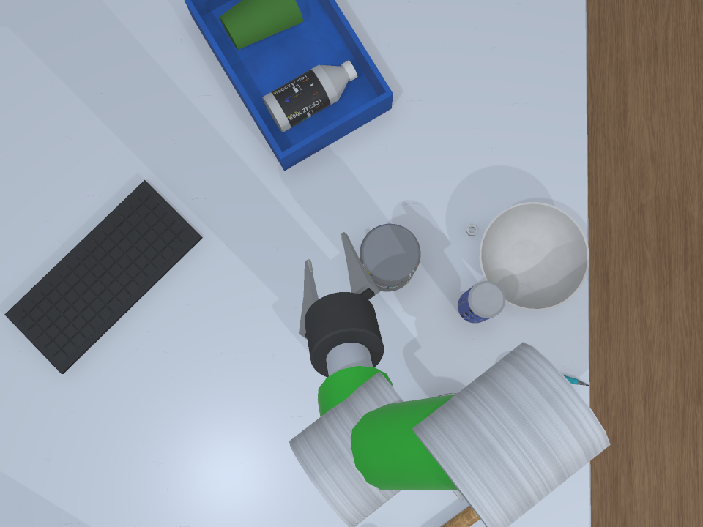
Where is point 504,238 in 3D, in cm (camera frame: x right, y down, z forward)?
(24.1, -4.0, 134.8)

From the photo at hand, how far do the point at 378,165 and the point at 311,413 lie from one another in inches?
15.95

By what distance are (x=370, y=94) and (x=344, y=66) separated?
0.069m

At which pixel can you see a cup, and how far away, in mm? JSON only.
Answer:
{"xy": [259, 20], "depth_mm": 1330}

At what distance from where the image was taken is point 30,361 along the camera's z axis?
1.338m

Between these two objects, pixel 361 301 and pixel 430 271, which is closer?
pixel 361 301

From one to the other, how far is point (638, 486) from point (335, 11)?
4.666ft

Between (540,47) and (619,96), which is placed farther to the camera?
(619,96)

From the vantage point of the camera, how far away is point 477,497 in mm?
594

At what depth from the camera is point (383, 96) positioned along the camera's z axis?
1.312 meters

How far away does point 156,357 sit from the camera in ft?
4.388

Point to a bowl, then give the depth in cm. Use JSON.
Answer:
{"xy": [534, 255], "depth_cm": 135.1}

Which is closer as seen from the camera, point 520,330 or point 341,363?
point 341,363

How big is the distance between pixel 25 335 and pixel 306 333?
0.615 metres

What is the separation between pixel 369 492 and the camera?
2.500ft

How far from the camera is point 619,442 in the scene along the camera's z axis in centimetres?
212.5

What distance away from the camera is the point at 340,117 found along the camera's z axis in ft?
4.534

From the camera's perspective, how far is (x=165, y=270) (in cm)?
134.1

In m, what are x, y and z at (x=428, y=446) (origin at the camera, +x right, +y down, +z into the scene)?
(0.055, 0.130, 0.614)
